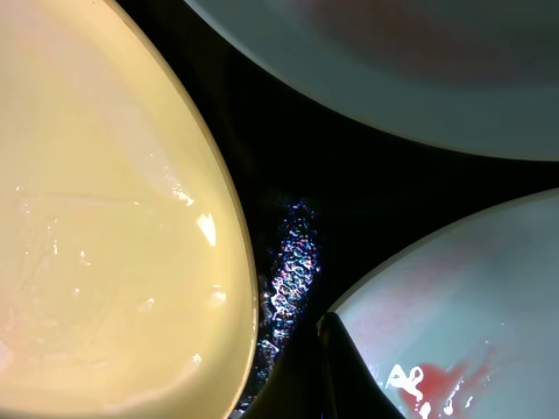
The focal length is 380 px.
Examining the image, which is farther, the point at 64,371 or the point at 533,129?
the point at 64,371

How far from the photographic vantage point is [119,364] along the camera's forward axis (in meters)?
0.128

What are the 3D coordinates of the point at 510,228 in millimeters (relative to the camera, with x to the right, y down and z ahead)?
(56, 5, 87)

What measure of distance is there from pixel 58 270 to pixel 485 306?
0.395ft

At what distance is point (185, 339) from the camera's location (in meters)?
0.119

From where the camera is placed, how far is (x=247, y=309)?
107mm

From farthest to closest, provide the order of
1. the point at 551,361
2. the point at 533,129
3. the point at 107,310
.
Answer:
the point at 107,310, the point at 551,361, the point at 533,129

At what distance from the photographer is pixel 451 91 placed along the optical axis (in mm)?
76

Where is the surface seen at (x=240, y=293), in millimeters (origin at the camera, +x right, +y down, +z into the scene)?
(-10, 23, 106)

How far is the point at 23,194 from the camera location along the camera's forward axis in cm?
10.6

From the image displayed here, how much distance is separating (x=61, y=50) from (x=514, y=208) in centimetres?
11.0

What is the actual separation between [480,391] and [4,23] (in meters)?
0.151

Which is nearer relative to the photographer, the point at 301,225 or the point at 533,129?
the point at 533,129

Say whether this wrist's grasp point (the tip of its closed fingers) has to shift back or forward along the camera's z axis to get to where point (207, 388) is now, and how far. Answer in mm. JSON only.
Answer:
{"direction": "forward", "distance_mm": 27}

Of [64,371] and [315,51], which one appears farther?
[64,371]

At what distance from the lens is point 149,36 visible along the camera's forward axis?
0.285 feet

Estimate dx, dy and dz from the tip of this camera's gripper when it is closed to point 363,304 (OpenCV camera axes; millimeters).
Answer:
(15, -10, 3)

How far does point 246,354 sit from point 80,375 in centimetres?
6.2

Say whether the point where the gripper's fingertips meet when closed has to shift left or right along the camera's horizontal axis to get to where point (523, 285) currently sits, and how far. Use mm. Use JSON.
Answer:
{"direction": "right", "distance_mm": 55}

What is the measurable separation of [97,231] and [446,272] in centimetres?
9.5

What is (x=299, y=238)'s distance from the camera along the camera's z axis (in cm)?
10.3

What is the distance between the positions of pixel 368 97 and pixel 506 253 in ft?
0.172

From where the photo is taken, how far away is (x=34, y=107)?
0.313 feet

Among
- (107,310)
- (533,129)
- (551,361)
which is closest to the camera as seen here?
(533,129)

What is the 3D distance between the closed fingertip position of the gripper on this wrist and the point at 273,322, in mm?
19

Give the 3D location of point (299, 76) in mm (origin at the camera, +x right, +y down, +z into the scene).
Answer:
(4, -27, 76)

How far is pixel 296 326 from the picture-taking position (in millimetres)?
109
